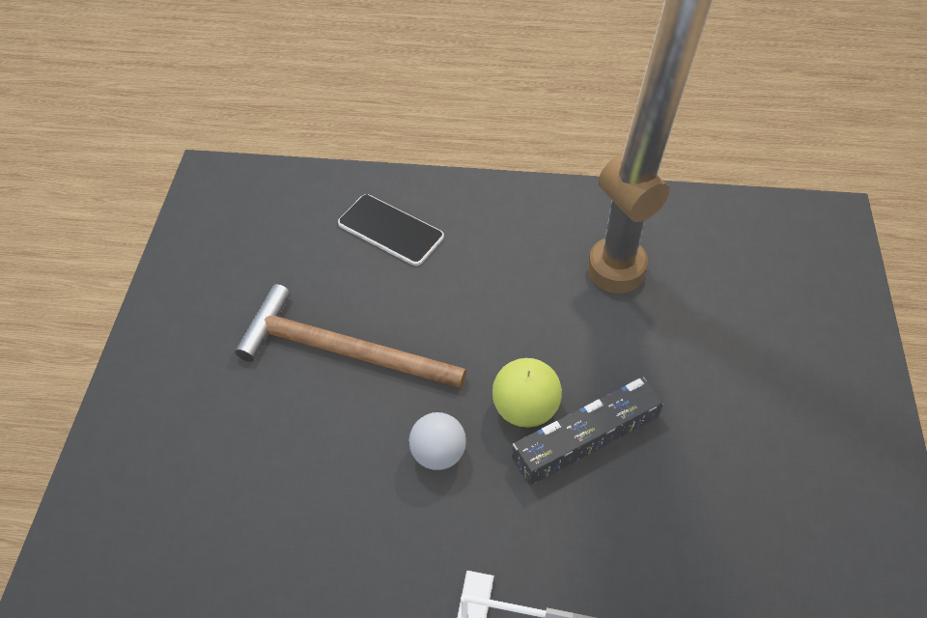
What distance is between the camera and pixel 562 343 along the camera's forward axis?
3.773 feet

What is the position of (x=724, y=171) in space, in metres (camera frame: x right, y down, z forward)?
(0.690, -0.364, 2.321)

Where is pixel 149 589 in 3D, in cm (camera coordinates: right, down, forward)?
(-34.5, 30.8, 96.5)

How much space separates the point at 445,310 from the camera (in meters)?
1.18

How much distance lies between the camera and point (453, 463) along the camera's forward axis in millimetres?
1016

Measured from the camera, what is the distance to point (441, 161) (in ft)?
7.72

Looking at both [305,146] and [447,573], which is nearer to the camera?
[447,573]

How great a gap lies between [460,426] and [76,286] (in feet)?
4.75

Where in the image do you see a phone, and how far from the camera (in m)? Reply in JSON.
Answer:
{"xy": [391, 230], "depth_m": 1.258}

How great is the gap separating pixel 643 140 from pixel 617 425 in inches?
13.06

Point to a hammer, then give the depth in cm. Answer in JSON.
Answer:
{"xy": [337, 343], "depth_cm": 112.5}

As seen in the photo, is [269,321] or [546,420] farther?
[269,321]

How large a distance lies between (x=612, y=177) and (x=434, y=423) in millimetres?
367

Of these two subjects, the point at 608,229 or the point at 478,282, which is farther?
the point at 478,282

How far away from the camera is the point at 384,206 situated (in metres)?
1.28

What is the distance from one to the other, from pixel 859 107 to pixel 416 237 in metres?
1.75

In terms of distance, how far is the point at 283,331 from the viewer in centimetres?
114.0

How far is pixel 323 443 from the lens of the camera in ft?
3.50

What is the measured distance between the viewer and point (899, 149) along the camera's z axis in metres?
2.36
